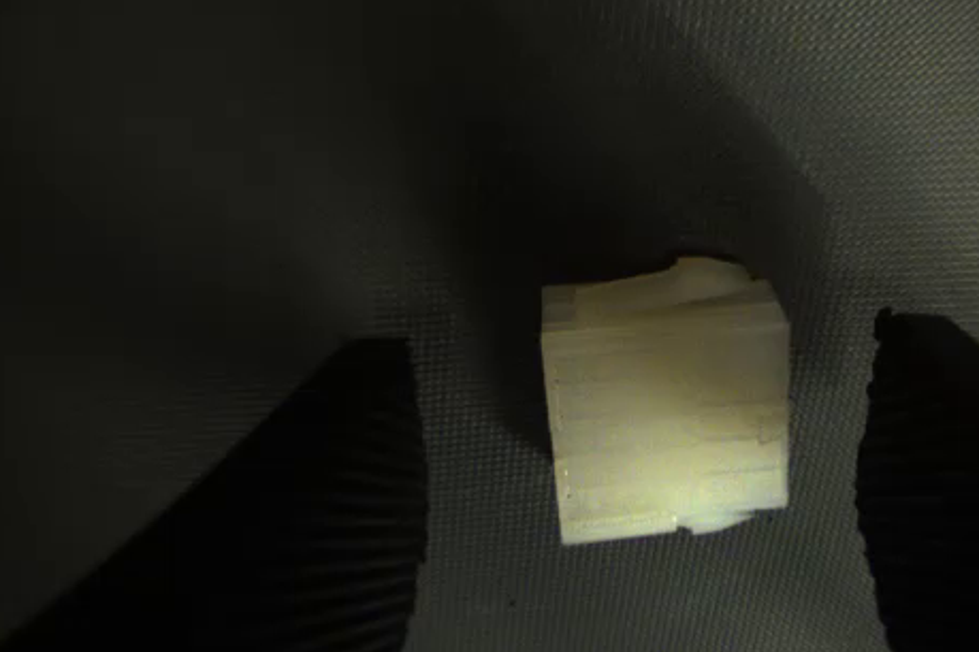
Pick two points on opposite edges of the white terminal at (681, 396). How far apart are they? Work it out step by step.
True size ≈ 2.4 cm
Endpoints: (546, 410), (790, 385)
Size in the image = √((790 − 546)² + (410 − 385)²) = 245 px
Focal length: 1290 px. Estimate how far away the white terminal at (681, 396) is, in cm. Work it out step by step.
Distance from the camera = focal length × true size / size in the image = 1290 × 2.4 / 245 = 12.6 cm
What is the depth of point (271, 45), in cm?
13.3
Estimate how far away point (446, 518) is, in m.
0.157
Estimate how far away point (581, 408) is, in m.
0.128
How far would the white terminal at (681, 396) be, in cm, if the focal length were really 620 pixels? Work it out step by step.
Distance from the camera = focal length × true size / size in the image = 620 × 2.4 / 245 = 6.1 cm
